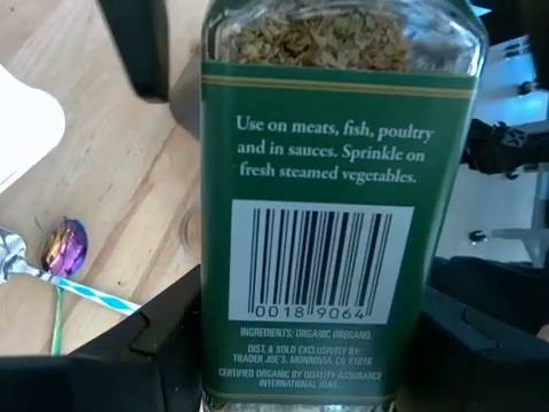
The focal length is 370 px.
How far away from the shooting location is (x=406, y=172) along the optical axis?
5.8 centimetres

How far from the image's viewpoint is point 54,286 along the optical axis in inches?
11.50

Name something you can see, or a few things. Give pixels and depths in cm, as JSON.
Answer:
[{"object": "oregano jar", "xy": [341, 206], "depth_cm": 5.9}]

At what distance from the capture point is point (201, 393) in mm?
82

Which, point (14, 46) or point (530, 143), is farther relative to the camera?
point (530, 143)

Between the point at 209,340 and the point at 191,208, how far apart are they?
33.0cm

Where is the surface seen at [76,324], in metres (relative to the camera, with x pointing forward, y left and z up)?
(0.302, 0.169, -0.101)

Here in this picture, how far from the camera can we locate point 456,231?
3.004 meters

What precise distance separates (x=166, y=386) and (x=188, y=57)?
0.390 metres

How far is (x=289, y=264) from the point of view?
6.2 centimetres

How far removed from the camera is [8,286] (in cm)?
26.9

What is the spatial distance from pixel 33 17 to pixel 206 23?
32.5 centimetres

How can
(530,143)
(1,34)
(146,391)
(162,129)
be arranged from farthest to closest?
1. (530,143)
2. (162,129)
3. (1,34)
4. (146,391)

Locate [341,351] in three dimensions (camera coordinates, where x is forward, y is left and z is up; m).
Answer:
(0.069, -0.012, -0.027)

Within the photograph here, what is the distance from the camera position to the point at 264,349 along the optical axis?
0.069m

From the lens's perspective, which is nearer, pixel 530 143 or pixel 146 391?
pixel 146 391

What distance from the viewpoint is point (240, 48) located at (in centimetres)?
5.2

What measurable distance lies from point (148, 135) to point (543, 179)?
420.5 centimetres
